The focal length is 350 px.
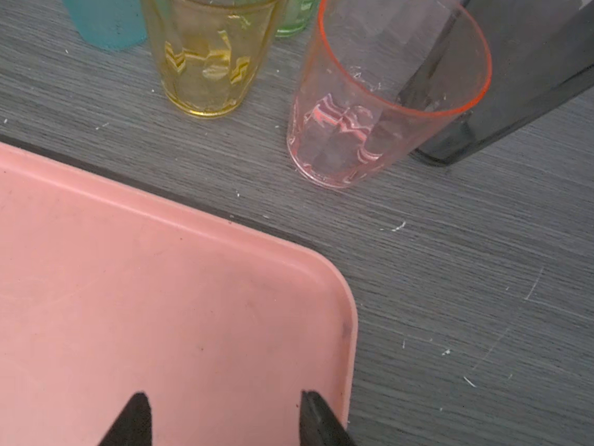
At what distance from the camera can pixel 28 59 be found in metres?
0.20

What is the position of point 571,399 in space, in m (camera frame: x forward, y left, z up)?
(0.237, -0.152, -0.092)

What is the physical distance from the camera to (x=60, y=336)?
0.16 metres

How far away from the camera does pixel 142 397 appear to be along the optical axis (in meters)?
0.09

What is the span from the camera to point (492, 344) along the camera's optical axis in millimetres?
234

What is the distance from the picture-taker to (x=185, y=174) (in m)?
0.21

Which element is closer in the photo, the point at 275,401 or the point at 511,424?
the point at 275,401

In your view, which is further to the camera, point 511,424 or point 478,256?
point 478,256

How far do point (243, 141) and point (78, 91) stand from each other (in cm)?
11.4

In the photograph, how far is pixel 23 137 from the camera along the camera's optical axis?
18.6 centimetres

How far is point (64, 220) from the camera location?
177 millimetres

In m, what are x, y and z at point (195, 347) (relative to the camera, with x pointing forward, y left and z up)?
(0.178, 0.054, -0.061)

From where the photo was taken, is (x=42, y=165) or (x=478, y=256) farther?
(x=478, y=256)

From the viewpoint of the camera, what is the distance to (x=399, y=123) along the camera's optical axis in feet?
0.53

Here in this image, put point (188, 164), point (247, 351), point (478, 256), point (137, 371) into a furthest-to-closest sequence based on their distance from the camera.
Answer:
point (478, 256) > point (188, 164) > point (247, 351) > point (137, 371)

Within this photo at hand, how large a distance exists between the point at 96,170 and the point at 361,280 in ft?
0.56

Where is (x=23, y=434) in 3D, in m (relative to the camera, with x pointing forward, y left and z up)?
(0.143, 0.124, -0.091)

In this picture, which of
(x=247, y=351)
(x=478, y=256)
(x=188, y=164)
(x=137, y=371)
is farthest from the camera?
(x=478, y=256)

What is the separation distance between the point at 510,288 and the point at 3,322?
29.3 centimetres

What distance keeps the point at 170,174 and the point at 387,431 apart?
0.585ft

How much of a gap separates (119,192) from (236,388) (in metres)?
0.12

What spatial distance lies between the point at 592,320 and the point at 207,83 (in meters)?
0.28

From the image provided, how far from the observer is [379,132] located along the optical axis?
0.561ft
